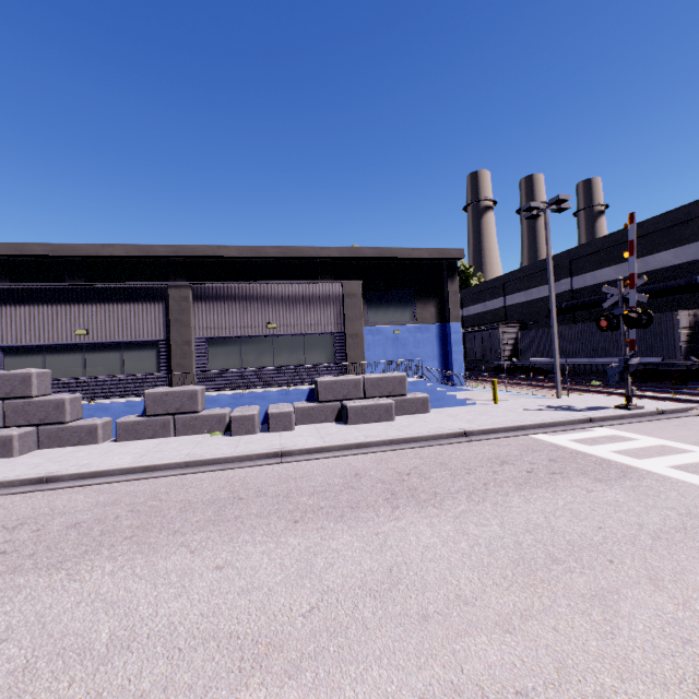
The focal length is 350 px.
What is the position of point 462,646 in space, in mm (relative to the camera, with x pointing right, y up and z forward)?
(1116, -2928, 3451)

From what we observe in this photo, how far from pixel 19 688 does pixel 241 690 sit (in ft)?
6.97

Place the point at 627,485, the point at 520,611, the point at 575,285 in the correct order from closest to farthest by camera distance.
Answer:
the point at 520,611 → the point at 627,485 → the point at 575,285

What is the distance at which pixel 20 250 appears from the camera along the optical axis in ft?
69.0

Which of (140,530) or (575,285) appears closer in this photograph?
(140,530)

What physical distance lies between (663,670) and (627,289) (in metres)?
14.5

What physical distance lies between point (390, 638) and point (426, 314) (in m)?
25.1

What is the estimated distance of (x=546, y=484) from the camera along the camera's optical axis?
7391mm

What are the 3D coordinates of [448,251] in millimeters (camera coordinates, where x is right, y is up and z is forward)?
(7609, 7525, 26906)

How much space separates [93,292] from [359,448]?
1355cm

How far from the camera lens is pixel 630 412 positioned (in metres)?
13.0

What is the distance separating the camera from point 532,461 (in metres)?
8.93

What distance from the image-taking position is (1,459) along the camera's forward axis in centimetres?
1123

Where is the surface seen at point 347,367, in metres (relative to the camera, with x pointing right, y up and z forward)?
(-0.08, -0.89, 17.30)

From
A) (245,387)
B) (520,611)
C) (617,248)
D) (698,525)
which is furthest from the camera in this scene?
(617,248)

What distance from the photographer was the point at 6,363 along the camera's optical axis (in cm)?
1463

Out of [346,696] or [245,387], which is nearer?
[346,696]

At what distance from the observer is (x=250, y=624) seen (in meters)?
3.89

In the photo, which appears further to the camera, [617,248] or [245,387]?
[617,248]

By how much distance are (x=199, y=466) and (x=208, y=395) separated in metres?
5.14

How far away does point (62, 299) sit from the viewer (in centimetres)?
1503

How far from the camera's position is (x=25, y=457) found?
1134 cm

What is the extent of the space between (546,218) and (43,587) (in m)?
21.8
